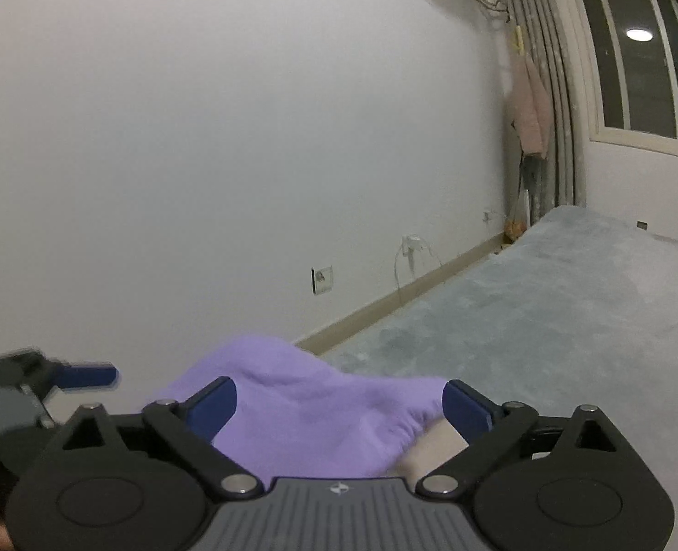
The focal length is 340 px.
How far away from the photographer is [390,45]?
124.7 centimetres

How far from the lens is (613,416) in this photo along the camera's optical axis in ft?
0.84

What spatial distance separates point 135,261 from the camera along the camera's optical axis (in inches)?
31.25

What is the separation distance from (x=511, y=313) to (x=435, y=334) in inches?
5.69

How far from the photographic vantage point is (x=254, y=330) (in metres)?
1.09

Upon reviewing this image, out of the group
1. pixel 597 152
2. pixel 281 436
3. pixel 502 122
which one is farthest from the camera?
pixel 502 122

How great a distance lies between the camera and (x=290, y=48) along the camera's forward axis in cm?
93.9

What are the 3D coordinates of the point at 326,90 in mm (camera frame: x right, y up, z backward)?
(-43, 653, -1082)

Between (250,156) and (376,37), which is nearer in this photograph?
(250,156)

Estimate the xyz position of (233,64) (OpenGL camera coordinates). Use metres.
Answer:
(-0.304, 0.624, -0.829)

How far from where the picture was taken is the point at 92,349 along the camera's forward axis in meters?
0.73

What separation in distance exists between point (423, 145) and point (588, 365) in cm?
139.1

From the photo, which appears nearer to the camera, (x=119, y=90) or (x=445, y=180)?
(x=119, y=90)

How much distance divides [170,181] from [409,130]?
1063 mm

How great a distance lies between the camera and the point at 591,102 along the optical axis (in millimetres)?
1727

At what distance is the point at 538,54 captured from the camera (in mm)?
1721

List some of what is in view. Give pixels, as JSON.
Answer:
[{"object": "purple garment", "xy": [318, 420]}]

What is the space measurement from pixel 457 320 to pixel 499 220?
2130 mm
